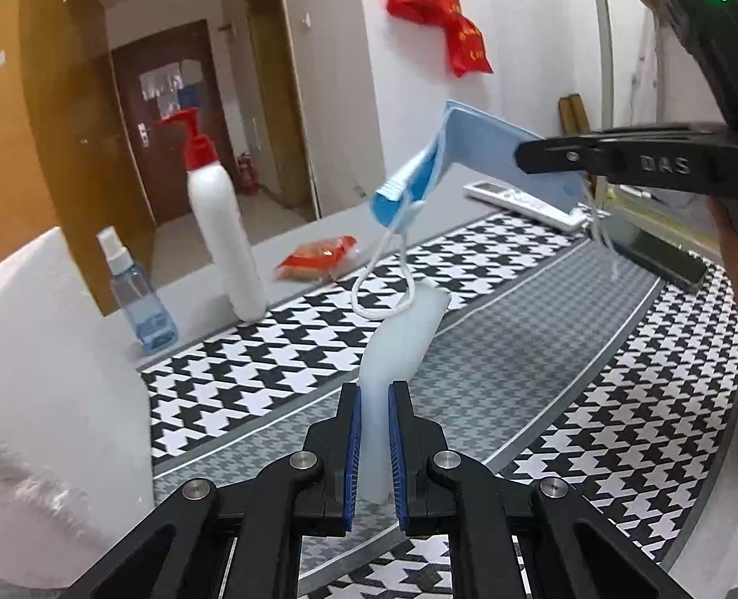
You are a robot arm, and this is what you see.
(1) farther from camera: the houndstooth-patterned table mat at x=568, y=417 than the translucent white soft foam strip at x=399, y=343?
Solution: Yep.
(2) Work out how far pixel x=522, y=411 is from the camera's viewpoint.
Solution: Roughly 20.3 cm.
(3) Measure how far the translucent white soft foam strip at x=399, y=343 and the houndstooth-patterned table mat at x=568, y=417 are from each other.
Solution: Roughly 14.0 cm.
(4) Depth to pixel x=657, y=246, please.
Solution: Roughly 31.7 cm.
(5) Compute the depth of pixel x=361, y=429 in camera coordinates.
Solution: Roughly 12.2 cm.
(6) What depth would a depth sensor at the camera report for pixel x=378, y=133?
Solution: Roughly 127.9 cm.
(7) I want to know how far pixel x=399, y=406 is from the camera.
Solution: Roughly 10.5 cm.
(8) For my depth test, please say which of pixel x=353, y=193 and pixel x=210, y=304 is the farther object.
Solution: Pixel x=353, y=193.
